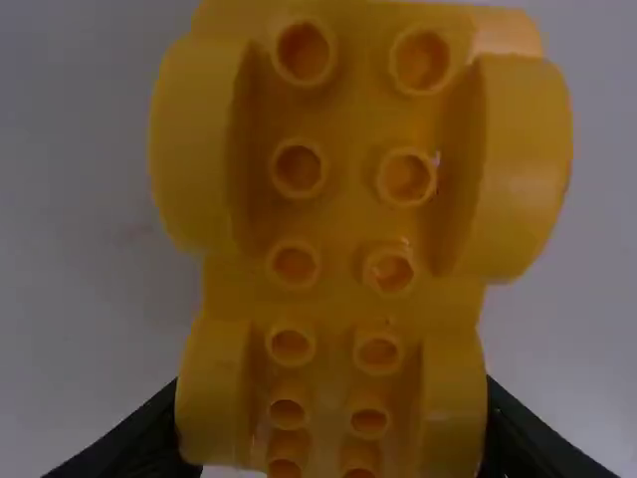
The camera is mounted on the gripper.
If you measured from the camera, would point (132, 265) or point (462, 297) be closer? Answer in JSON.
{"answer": "point (462, 297)"}
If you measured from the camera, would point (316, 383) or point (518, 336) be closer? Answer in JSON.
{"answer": "point (316, 383)"}
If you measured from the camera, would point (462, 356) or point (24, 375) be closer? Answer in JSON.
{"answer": "point (462, 356)"}
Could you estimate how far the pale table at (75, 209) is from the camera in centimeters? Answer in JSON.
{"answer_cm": 8.4}
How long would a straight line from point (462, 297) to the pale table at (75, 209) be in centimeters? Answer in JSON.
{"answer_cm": 8.1}
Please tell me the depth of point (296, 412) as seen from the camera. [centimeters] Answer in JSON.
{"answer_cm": 6.8}
